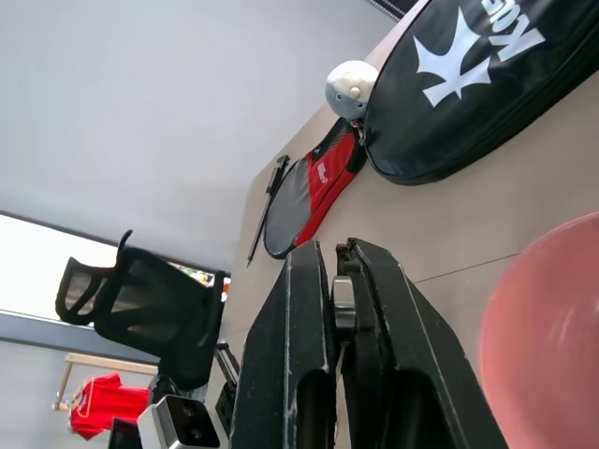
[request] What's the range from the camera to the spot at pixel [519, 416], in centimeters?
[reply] 18.3
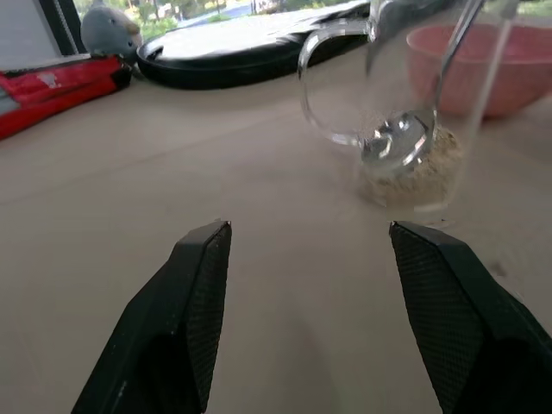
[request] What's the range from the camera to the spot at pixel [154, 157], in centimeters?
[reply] 24.2
